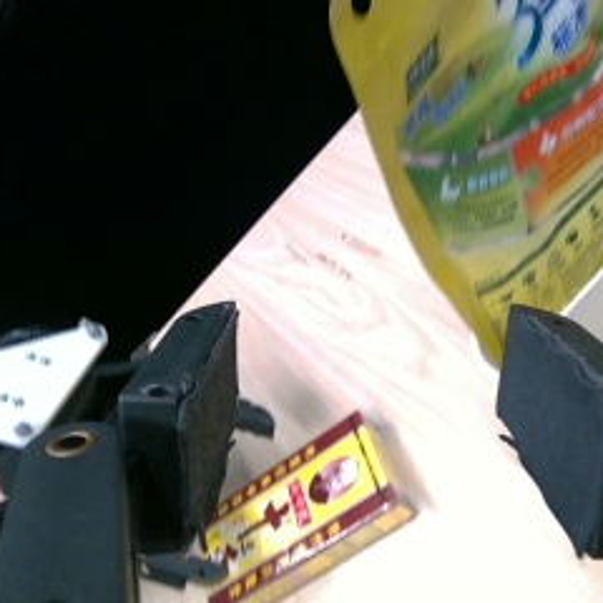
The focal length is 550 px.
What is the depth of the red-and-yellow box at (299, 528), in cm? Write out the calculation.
Real span: about 6.3 cm
Opposite edges: (263, 472), (325, 570)
Span in the image = sqrt((325 - 263)^2 + (570 - 472)^2) = 116 px
Distance from the camera = focal length * real span / span in the image = 550 * 6.3 / 116 = 29.9 cm
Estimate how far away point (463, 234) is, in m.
0.175
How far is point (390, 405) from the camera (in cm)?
32.1
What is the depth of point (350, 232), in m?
0.434
